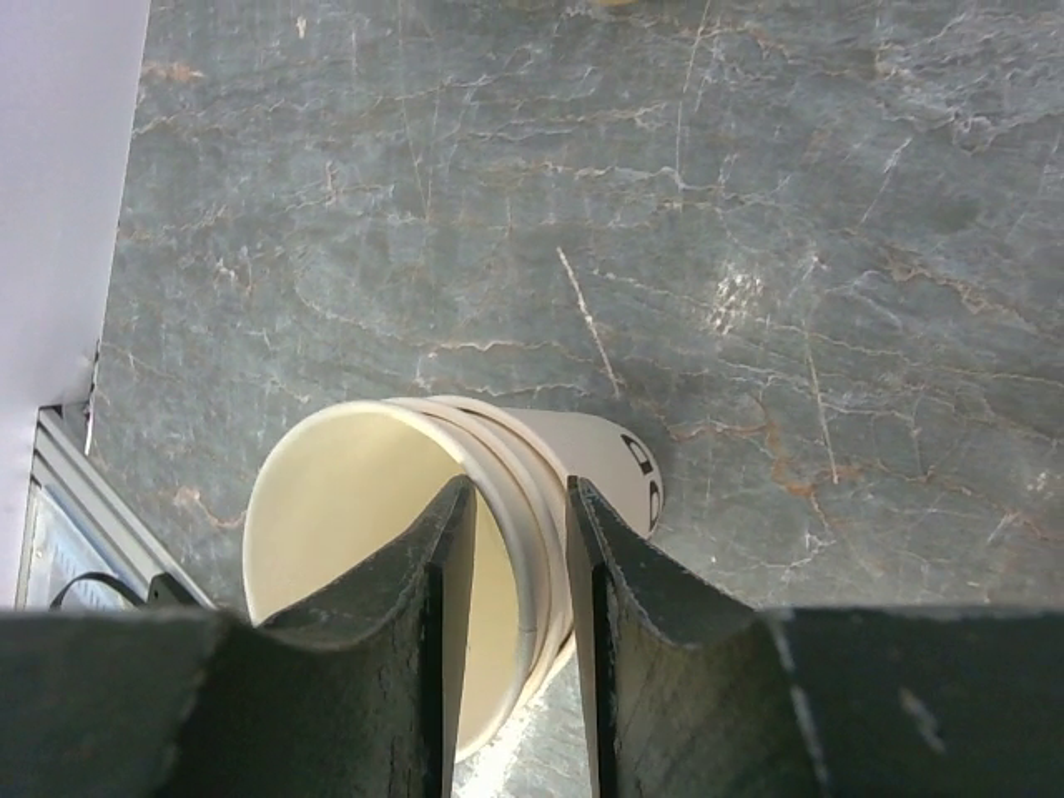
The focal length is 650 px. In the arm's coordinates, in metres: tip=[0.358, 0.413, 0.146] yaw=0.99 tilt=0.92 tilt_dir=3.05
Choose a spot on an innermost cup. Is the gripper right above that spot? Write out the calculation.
Innermost cup: pixel (344, 482)
Going straight down, the gripper lands at: (520, 491)
Gap right in the picture ≈ -0.063 m
Gap up in the picture ≈ -0.006 m
Picture right, in the arm's axes = (cos(yaw), sin(yaw)) = (cos(0.99), sin(0.99)) = (0.549, 0.836)
Picture up, in the arm's axes = (-sin(yaw), cos(yaw)) = (-0.836, 0.549)
Move = gap right × picture right + gap up × picture up = -0.063 × (0.549, 0.836) + (-0.006) × (-0.836, 0.549) = (-0.030, -0.056) m
New position = tip + move = (0.358, 0.413) + (-0.030, -0.056) = (0.328, 0.357) m
Distance to move = √((-0.030)² + (-0.056)²) = 0.064 m
Lined up (within 0.02 m)? 0.064 ≥ 0.02, so no
